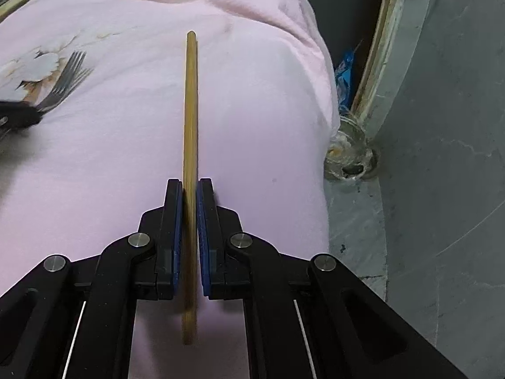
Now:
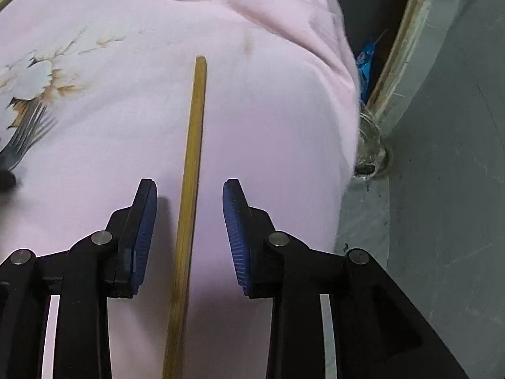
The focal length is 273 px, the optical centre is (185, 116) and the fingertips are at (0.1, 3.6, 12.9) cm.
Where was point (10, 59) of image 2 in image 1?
[16, 55]
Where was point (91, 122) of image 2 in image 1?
[96, 91]
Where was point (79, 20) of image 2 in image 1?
[76, 25]
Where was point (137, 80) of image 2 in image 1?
[133, 61]
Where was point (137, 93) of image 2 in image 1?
[134, 68]
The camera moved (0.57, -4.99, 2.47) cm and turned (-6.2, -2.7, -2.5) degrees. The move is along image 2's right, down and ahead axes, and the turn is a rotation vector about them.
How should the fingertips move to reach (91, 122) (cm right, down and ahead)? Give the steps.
Same point in image 1: (96, 91)
Lens distortion: small
Without the rotation = (96, 91) rotated by (6.2, 2.7, 2.5) degrees = (111, 58)
Shift in y = 58 - 122 = -64 px
Pixels from centre = 58 - 116 = -58 px
Depth = (focal length · move down - pixels from centre · move ahead) / shift = (273 · (-4.99) - (-58) · 2.47) / (-64) = (-1362.27 - (-143.26)) / (-64) = -1219.01 / (-64) = 19.0 cm
Right of the camera ≈ -6.8 cm
Down from the camera ≈ 0.4 cm
From the fingertips = (right, down, depth) - fingertips = (-6.8, 0.4, 19.0) - (0.1, 3.6, 12.9) = (-6.9, -3.2, 6.1) cm
Would closing now pinch that exact spot? no
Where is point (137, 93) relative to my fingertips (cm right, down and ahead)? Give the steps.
Same point in image 1: (134, 68)
Lens distortion: small
Without the rotation = (134, 68) rotated by (6.2, 2.7, 2.5) degrees = (149, 35)
Shift in y = 35 - 93 = -58 px
Pixels from centre = 35 - 116 = -81 px
Depth = (focal length · move down - pixels from centre · move ahead) / shift = (273 · (-4.99) - (-81) · 2.47) / (-58) = (-1362.27 - (-200.07)) / (-58) = -1162.2 / (-58) = 20.0 cm
Right of the camera = (x - centre x) · depth / focal length = (137 - 185) · 20.0 / 273 = -3.5 cm
Down from the camera = (y - centre y) · depth / focal length = (93 - 116) · 20.0 / 273 = -1.7 cm
From the fingertips = (right, down, depth) - fingertips = (-3.5, -1.7, 20.0) - (0.1, 3.6, 12.9) = (-3.6, -5.3, 7.1) cm
Would closing now pinch that exact spot? no
